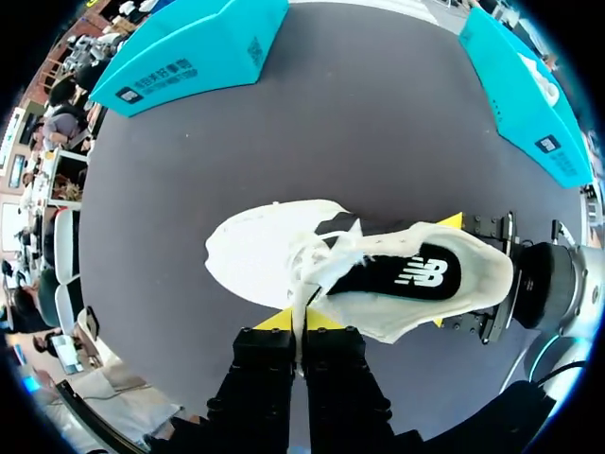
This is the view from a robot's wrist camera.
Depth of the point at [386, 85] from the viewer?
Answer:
about 20.9 centimetres
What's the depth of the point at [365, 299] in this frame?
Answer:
about 18.0 centimetres
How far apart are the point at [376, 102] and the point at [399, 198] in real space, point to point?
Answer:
about 13.4 centimetres
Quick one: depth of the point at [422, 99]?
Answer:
about 20.1 centimetres
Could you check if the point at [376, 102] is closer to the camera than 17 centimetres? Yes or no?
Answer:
no
